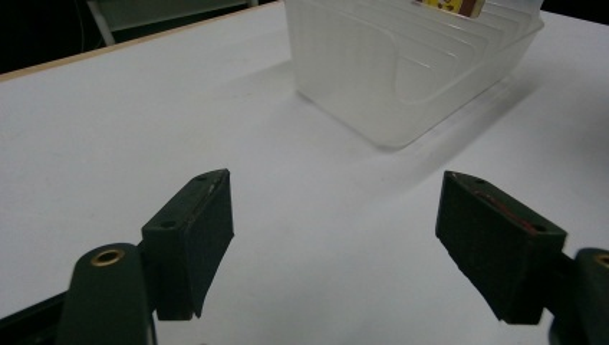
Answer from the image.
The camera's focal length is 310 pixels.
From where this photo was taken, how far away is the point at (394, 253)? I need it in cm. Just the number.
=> 18.8
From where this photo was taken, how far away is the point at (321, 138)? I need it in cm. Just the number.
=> 26.0
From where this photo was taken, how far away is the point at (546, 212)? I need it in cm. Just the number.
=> 21.0
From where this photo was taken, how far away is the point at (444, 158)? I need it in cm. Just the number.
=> 24.4
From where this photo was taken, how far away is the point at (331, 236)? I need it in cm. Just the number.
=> 19.6
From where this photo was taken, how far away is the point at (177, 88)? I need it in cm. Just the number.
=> 31.1
